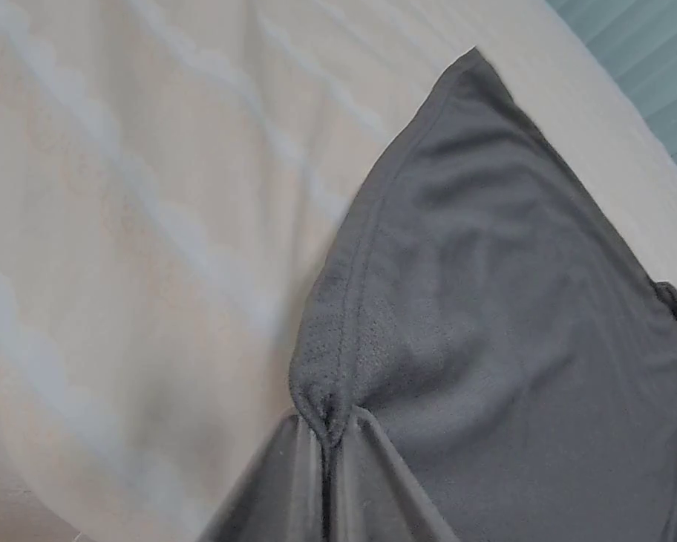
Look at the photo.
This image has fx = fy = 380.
what depth is the spot at pixel (570,302) at
Give it in inches.
Answer: 11.1
Report the point-to-point distance between the spot at pixel (639,419) and the spot at pixel (87,405). Give it in inches.
Answer: 16.0
how far is it the spot at pixel (309,232) to the spot at pixel (339,56)
Give it in inches.
Answer: 5.9
How far off is the spot at pixel (339,56) from whoever took this picture (inches)?
Answer: 9.7
In this photo, does the spot at pixel (465,260) lie less than 21 inches from the point the shot was taken from?
Answer: yep
Distance of the spot at pixel (87,405) from the lens (inches)?
Answer: 4.6
I want to know how far the spot at pixel (639,419) is from the camera. Give it in inches.
Answer: 11.4
